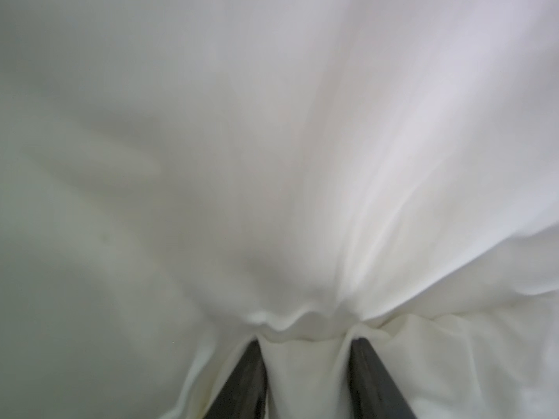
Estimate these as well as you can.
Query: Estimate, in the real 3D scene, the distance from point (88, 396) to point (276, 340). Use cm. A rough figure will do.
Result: 6 cm
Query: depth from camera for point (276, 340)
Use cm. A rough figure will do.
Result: 10 cm
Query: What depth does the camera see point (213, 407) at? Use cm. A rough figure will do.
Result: 7 cm
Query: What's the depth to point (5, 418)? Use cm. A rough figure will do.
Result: 9 cm
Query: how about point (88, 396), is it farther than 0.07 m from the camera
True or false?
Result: true
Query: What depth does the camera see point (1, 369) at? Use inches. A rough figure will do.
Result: 3 in
